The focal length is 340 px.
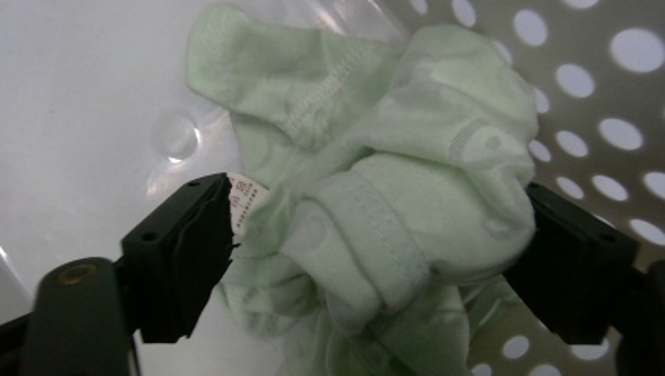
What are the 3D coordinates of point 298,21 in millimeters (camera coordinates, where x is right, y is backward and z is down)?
(-13, -129, -64)

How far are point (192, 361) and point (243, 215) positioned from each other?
8.4cm

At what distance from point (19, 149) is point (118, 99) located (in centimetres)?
5.1

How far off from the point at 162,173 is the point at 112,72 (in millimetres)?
49

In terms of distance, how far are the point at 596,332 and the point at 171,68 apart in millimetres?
164

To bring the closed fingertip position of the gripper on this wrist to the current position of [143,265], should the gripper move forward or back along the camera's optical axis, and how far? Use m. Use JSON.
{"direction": "back", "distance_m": 0.047}

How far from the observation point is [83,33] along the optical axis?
14.5 cm

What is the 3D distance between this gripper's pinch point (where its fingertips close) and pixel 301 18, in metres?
0.077

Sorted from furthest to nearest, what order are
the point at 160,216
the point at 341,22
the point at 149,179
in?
the point at 149,179 → the point at 341,22 → the point at 160,216

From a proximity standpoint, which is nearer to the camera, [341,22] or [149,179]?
[341,22]

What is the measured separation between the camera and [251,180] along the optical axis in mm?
134

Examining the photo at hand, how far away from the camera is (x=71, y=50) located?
14.6cm

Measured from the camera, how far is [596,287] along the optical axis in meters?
0.069

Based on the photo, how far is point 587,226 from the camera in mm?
71

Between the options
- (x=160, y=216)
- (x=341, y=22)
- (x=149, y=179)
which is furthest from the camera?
(x=149, y=179)

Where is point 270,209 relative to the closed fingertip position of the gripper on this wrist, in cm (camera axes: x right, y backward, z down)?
(-3.4, -1.9, 0.1)

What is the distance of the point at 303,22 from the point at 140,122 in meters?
0.083

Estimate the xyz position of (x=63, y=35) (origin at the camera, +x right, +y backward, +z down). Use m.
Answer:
(-0.116, -0.146, -0.066)

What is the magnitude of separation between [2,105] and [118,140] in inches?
2.15

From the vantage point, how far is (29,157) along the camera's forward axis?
5.94 inches

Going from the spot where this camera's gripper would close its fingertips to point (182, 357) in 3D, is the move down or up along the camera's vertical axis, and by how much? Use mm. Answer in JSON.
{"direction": "down", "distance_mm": 75}

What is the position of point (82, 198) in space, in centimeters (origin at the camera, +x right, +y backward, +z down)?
(-11.2, -15.1, 0.4)

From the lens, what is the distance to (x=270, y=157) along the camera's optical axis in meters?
0.134

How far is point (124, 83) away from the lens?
0.146 m

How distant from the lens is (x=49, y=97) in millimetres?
148

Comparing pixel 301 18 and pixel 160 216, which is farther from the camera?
pixel 301 18
